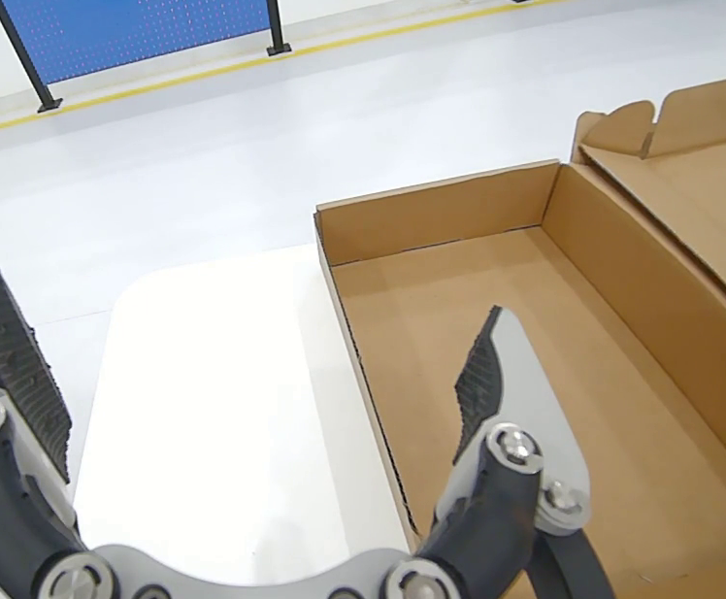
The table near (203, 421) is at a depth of 32.6cm.
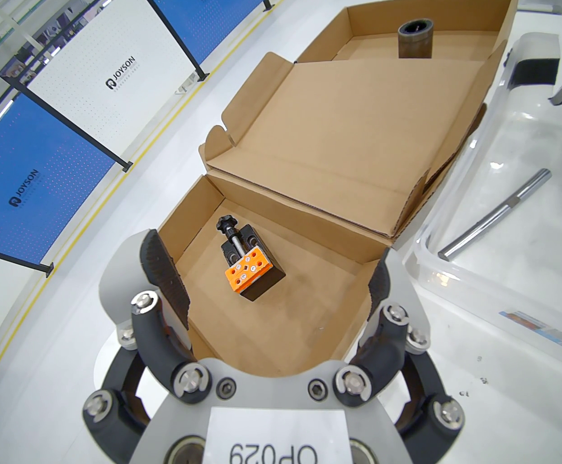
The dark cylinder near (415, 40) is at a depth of 32.3cm.
